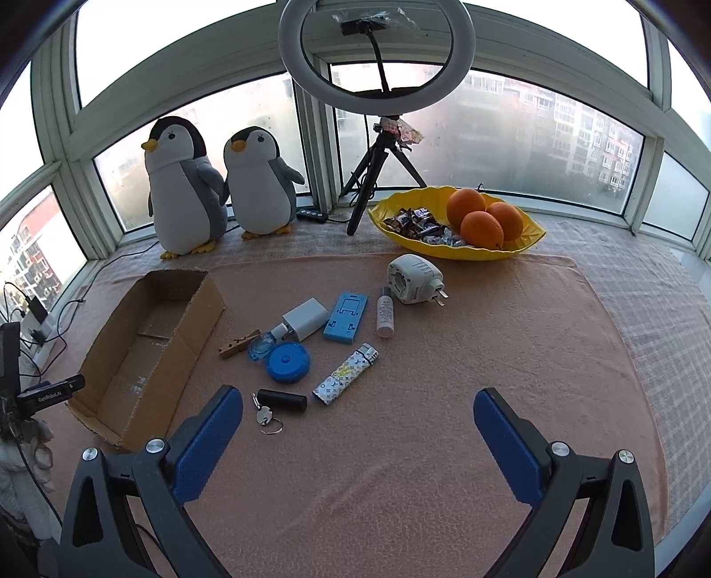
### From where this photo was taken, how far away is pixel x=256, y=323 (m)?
It's 0.348 m away.

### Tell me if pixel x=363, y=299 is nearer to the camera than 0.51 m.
Yep

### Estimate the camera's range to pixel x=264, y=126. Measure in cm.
It's 44.1 cm away.

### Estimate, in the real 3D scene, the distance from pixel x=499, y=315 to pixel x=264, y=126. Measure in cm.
About 54.0 cm.

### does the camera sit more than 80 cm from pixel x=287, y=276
Nope

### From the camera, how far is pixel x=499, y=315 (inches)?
The camera is 12.8 in from pixel x=499, y=315.

